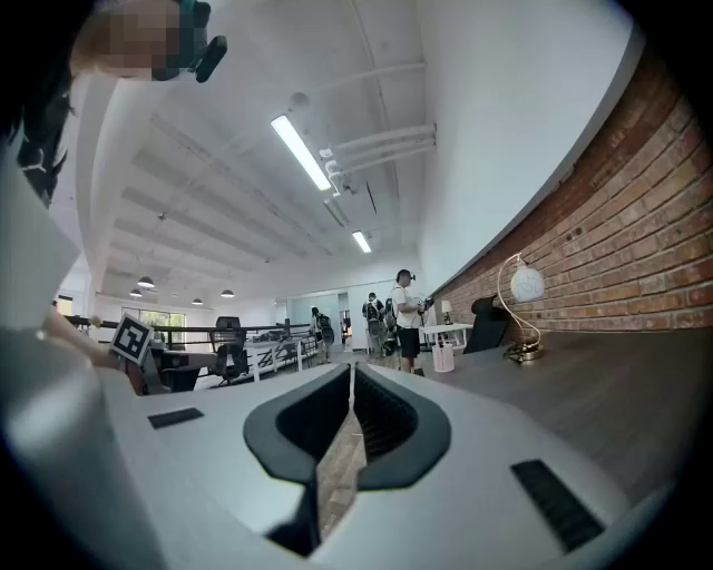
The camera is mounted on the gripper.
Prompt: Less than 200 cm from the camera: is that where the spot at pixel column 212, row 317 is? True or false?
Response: False

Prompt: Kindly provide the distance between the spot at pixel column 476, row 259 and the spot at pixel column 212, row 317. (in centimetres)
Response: 814.3 cm

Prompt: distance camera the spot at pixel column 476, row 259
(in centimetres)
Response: 148.9 cm

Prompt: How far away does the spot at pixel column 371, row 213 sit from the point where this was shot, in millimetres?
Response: 2949 mm

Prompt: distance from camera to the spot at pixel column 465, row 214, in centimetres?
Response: 138.2 cm

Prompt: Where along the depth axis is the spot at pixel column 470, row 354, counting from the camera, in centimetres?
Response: 73.6 cm

